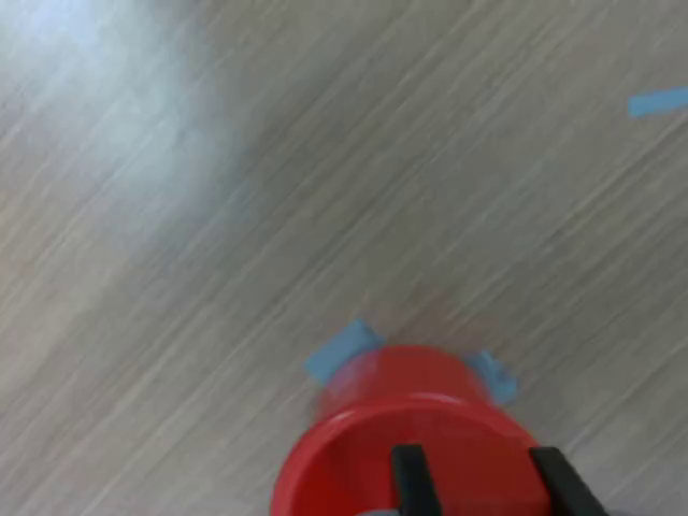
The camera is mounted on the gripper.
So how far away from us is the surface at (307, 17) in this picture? 0.253 metres
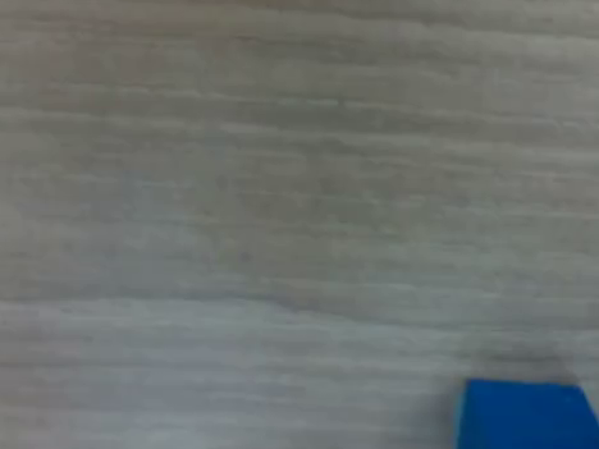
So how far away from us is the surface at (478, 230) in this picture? 0.157 metres
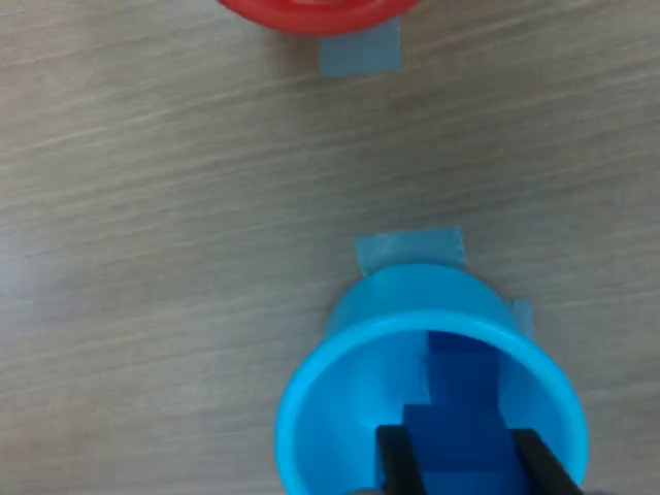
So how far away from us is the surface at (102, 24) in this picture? 0.249 metres
